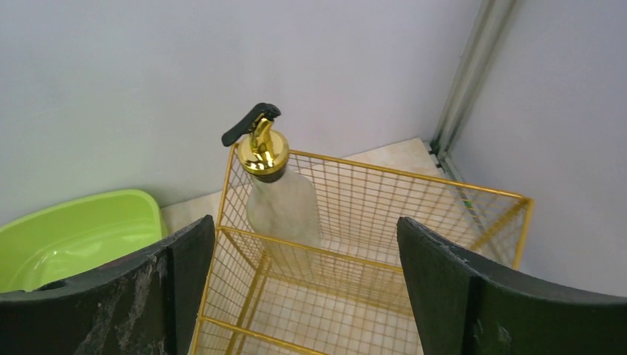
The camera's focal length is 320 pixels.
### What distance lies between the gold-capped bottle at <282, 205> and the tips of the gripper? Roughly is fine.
11 centimeters

